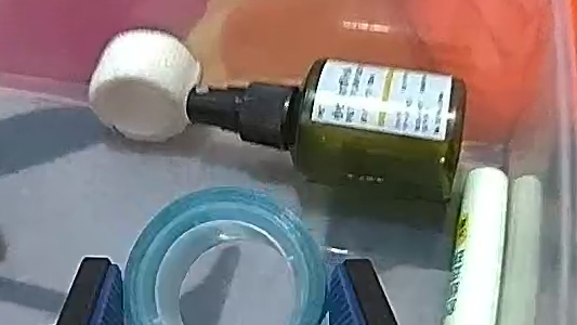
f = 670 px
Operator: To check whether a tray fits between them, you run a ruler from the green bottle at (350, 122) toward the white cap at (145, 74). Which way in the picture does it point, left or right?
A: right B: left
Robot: B
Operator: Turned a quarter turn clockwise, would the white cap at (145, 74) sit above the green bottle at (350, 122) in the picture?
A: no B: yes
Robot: B
